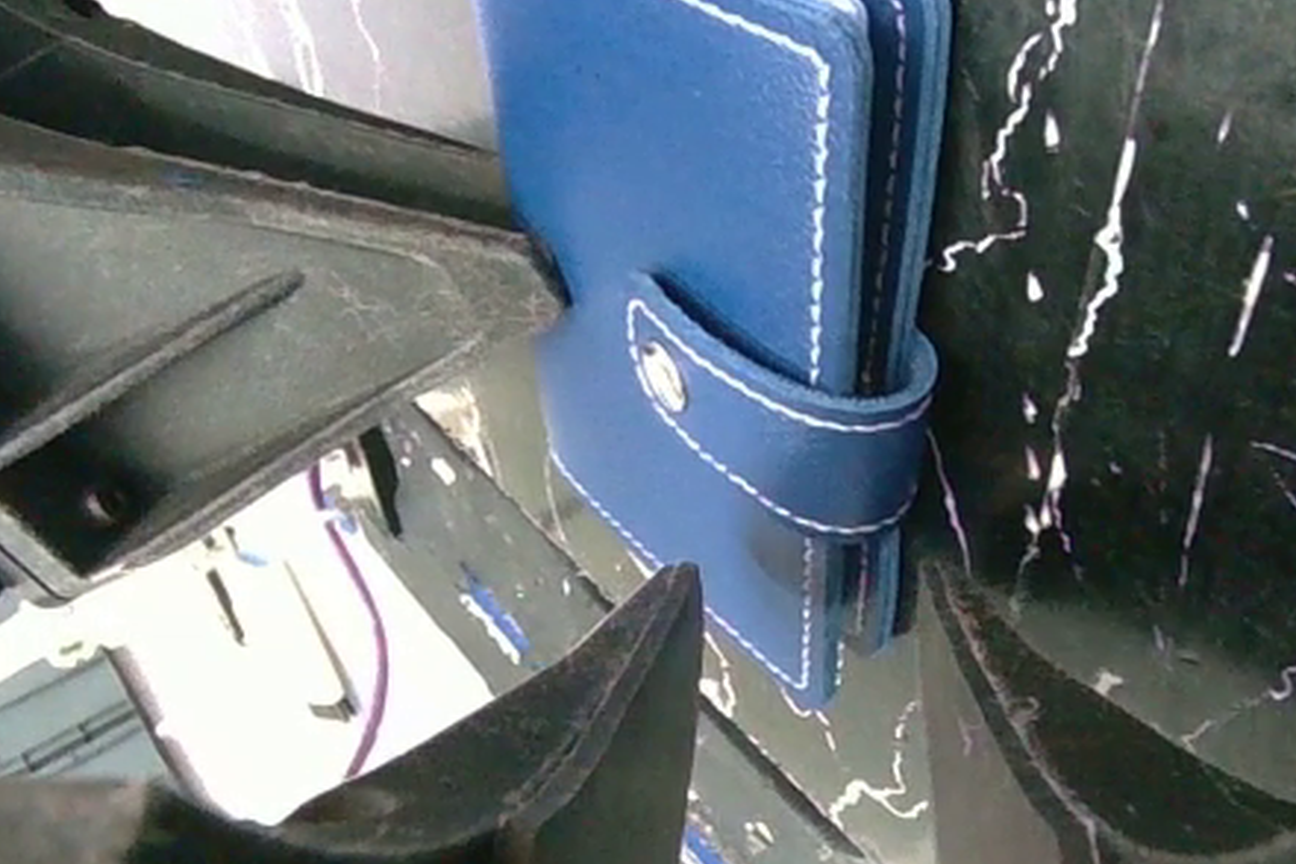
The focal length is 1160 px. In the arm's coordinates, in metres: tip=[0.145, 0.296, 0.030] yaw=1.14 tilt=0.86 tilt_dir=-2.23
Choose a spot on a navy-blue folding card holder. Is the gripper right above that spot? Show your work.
Navy-blue folding card holder: at (721, 60)
Spot straight below the gripper: (809, 589)
Gap right in the image ≈ -0.011 m
Gap up in the image ≈ 0.067 m
Image right, in the arm's axes = (cos(yaw), sin(yaw)) = (cos(1.14), sin(1.14)) = (0.418, 0.909)
Image up, in the arm's axes = (-sin(yaw), cos(yaw)) = (-0.909, 0.418)
Move = gap right × image right + gap up × image up = -0.011 × (0.418, 0.909) + 0.067 × (-0.909, 0.418) = (-0.066, 0.018) m
Target = tip + move = (0.145, 0.296) + (-0.066, 0.018) = (0.079, 0.314) m
Length of the move = √((-0.066)² + 0.018²) = 0.068 m
Lined up (within 0.02 m)? 0.068 ≥ 0.02, so no
